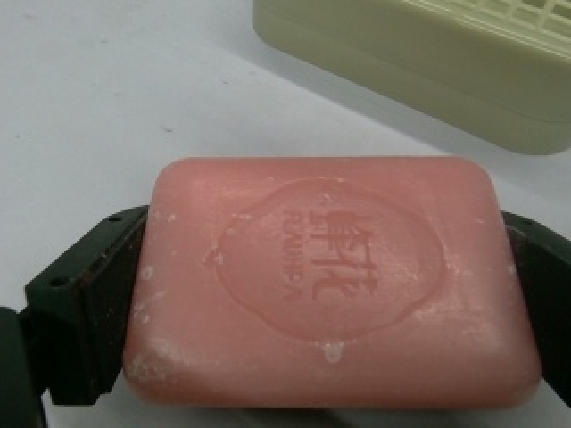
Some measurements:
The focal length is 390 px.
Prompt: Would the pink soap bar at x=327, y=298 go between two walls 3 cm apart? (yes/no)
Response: no

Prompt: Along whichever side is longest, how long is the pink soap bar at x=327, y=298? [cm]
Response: about 7.2 cm

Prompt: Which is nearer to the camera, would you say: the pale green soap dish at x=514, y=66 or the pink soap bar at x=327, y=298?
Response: the pink soap bar

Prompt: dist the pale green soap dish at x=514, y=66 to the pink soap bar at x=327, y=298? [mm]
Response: about 82 mm

